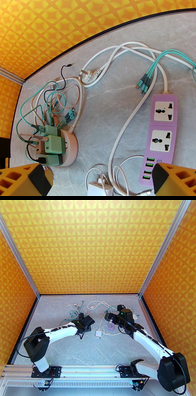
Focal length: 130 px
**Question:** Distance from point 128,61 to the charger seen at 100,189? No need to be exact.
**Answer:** approximately 30 cm

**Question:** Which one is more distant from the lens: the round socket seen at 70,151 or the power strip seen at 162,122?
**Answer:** the round socket

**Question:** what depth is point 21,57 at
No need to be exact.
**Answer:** approximately 57 cm

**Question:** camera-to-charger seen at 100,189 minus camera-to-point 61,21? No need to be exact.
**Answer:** approximately -21 cm

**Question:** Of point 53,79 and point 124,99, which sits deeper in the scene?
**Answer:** point 53,79

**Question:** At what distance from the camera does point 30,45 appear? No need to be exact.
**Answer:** approximately 50 cm

